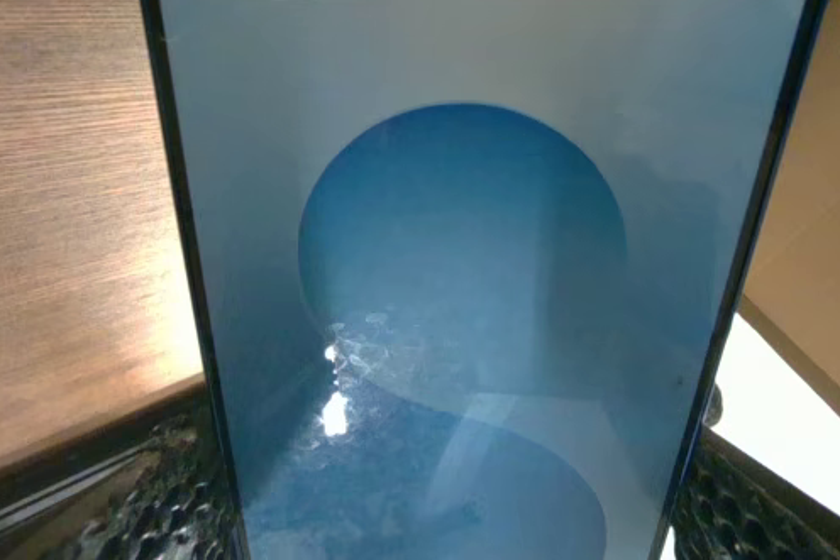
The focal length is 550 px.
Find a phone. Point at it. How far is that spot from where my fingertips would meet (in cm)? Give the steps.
Where the fingertips would meet: at (456, 451), depth ≈ 9.5 cm
Phone: at (478, 126), depth ≈ 6.8 cm
Forward = object depth − fingertip depth = 6.8 − 9.5 = -2.7 cm
Right of the fingertips ≈ 0.3 cm
Down from the fingertips ≈ -5.0 cm
Straight-line distance = √(forward² + right² + down²) = √((-2.7)² + 0.3² + (-5.0)²) = 5.7 cm
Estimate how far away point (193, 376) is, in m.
0.38
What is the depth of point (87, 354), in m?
0.30
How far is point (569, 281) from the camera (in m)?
0.08
